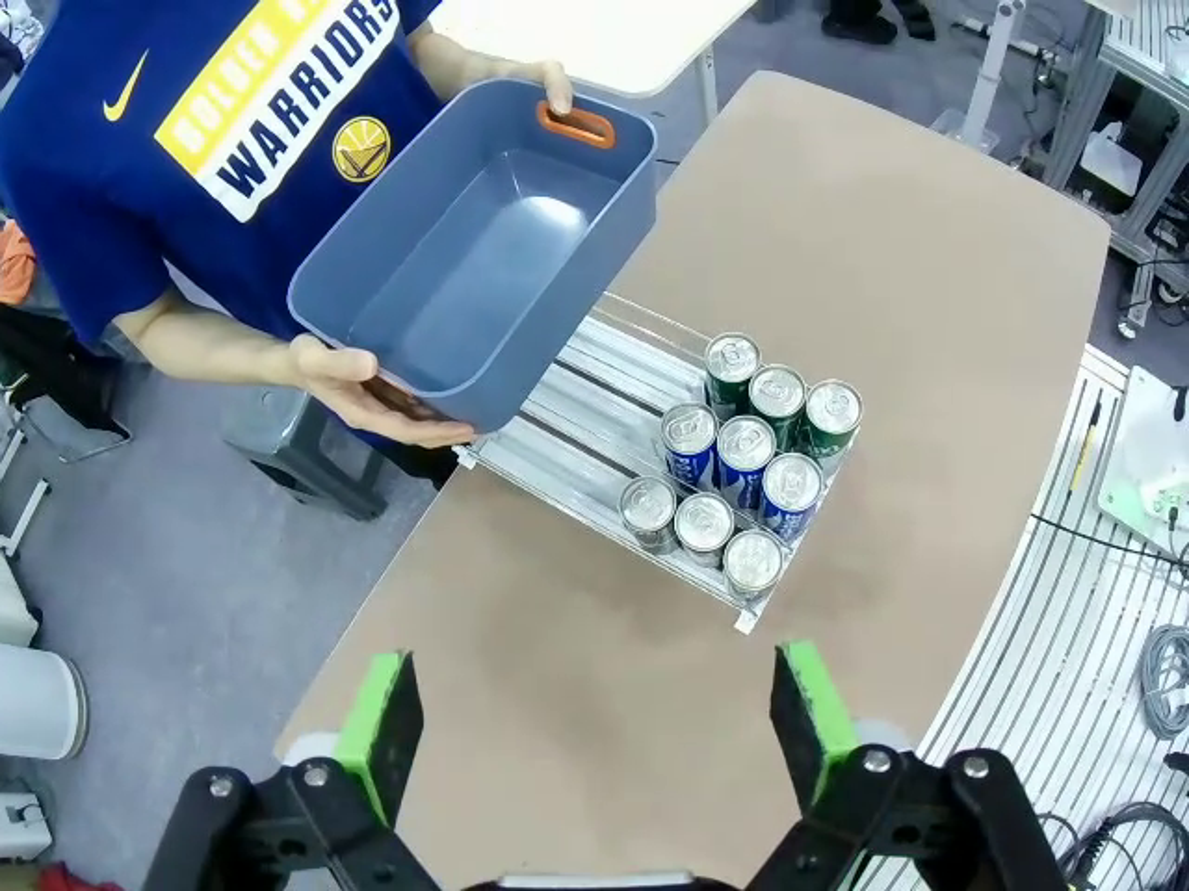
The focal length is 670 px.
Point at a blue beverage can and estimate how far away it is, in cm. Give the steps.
Position in the image: (745, 437)
Opposite edges: (718, 455), (764, 469)
Span in the image = sqrt((764 - 718)^2 + (469 - 455)^2) = 48 px
Physical span: about 4.2 cm
Depth = focal length * physical span / span in the image = 670 * 4.2 / 48 = 58.6 cm
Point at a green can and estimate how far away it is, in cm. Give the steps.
Position in the image: (777, 388)
Opposite edges: (751, 408), (803, 408)
Span in the image = 803 - 751 = 52 px
Physical span: about 4.7 cm
Depth = focal length * physical span / span in the image = 670 * 4.7 / 52 = 60.6 cm
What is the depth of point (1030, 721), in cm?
66.6
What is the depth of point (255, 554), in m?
1.769
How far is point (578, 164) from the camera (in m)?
0.563
